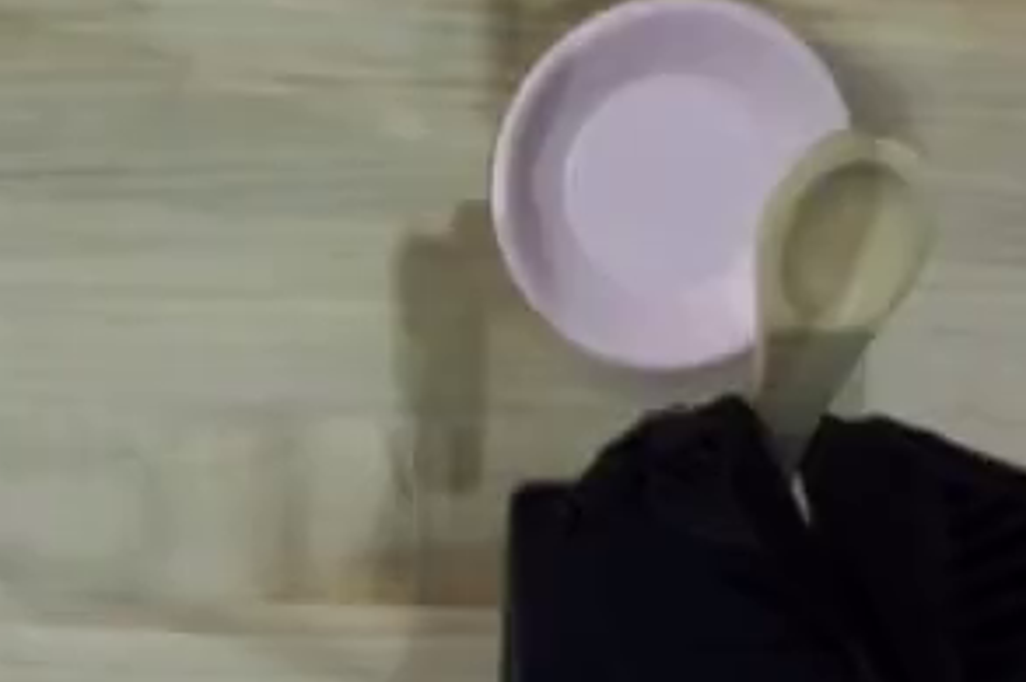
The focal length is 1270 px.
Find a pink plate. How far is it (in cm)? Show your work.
Pixel: (663, 183)
Edge pixels: (575, 344), (741, 0)
Size in the image = sqrt((741 - 575)^2 + (344 - 0)^2) = 382 px
Real size ≈ 7.9 cm
Depth = focal length * real size / size in the image = 1270 * 7.9 / 382 = 26.3 cm
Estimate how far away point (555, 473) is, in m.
0.297
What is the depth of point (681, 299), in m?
0.282
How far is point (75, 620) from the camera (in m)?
0.294
